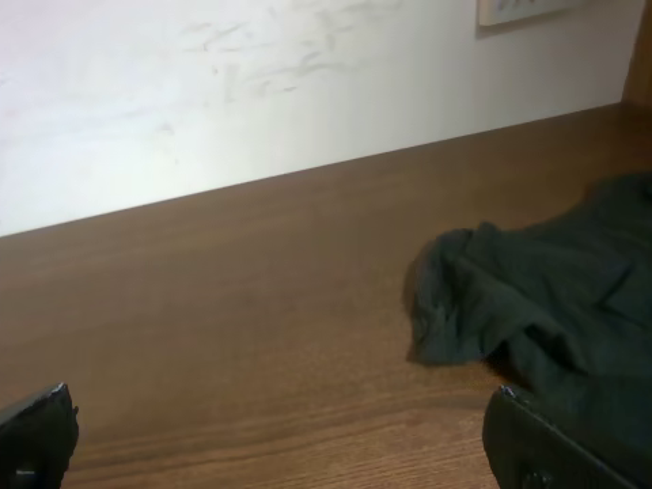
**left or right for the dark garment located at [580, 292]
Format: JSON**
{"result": "right"}

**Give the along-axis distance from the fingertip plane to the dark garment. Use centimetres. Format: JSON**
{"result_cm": 21.5}

